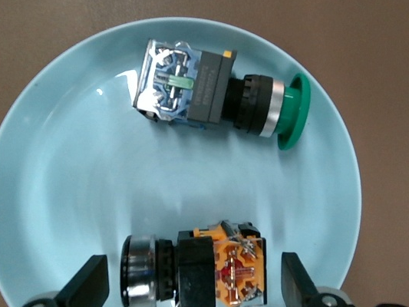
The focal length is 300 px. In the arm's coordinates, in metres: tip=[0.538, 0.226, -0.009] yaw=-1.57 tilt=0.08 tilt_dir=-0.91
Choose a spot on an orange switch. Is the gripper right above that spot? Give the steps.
Orange switch: pixel (197, 275)
Spot straight below the gripper: (196, 260)
Error right in the picture: about 0.000 m
Error up in the picture: about 0.005 m, after correcting for the viewing angle (in raw pixels, the point is below the landing spot)
Picture right, in the arm's axes = (cos(yaw), sin(yaw)) = (cos(-1.57), sin(-1.57)) = (0.001, -1.000)
Picture up, in the arm's axes = (-sin(yaw), cos(yaw)) = (1.000, 0.001)
Move = error right * picture right + error up * picture up = 0.000 * (0.001, -1.000) + 0.005 * (1.000, 0.001) = (0.005, 0.000) m
Target = tip + move = (0.538, 0.226) + (0.005, 0.000) = (0.543, 0.226) m
Length of the move = sqrt(0.005^2 + 0.000^2) = 0.005 m
Lined up (within 0.02 m)? 0.005 < 0.02, so yes
